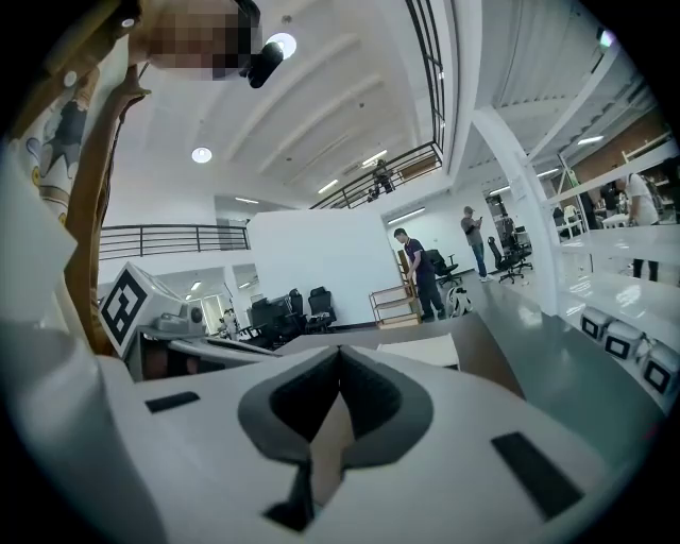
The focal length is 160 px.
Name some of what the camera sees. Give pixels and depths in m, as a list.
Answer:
- box [421, 351]: 0.430 m

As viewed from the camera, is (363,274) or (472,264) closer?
(363,274)

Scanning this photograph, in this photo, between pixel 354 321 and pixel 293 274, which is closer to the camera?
pixel 354 321

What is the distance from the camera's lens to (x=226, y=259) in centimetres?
422.2

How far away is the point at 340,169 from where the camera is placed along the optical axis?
752.1 centimetres

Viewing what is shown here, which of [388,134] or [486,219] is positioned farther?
[388,134]

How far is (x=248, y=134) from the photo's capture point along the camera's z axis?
13.398 feet

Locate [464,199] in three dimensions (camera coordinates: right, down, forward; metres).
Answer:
(4.109, -2.305, 4.291)

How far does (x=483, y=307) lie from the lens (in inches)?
82.32

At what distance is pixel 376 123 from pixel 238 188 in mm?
6149

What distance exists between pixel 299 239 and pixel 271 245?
1.120 m

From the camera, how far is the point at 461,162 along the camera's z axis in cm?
229.8

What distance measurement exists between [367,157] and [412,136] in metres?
2.496

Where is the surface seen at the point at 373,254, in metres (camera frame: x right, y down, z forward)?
(0.615, -0.268, 2.979)

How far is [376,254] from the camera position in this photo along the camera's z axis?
294.9cm

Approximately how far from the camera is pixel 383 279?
9.642 feet

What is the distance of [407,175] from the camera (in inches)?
162.53

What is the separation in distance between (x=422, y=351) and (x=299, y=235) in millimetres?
3763
